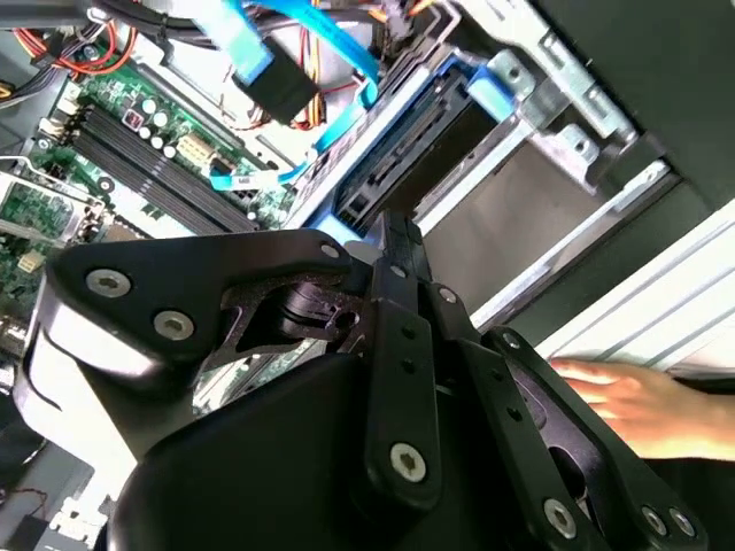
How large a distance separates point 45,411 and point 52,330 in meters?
0.020

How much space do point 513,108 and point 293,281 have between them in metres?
0.098

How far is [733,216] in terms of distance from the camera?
1.119 ft

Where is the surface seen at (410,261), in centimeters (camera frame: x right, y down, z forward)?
(1.3, -0.4, 13.5)

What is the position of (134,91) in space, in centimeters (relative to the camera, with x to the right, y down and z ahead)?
(-14.6, -11.5, 28.5)

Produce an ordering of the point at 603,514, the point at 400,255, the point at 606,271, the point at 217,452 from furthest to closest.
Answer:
the point at 606,271
the point at 400,255
the point at 603,514
the point at 217,452

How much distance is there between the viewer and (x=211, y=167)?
300mm

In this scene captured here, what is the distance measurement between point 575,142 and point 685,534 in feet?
0.401

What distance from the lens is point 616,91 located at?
0.137 m

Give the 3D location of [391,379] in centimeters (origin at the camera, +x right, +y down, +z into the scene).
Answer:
(0.4, 1.8, 7.9)

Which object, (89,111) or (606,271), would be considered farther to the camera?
(89,111)

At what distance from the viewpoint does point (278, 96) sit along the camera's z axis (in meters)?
0.103

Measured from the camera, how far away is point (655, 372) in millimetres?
410

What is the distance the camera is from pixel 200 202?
316mm

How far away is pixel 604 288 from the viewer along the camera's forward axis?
17.0 cm

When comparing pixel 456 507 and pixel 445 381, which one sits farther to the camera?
pixel 445 381

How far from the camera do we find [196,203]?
1.038ft

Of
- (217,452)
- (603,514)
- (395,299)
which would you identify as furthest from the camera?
(395,299)

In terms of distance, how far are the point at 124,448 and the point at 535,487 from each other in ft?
0.204

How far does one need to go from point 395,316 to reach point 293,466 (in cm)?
4.1

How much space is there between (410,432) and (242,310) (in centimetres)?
4.6

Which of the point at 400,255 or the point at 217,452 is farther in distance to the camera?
the point at 400,255

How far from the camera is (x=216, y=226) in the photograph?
12.81 inches
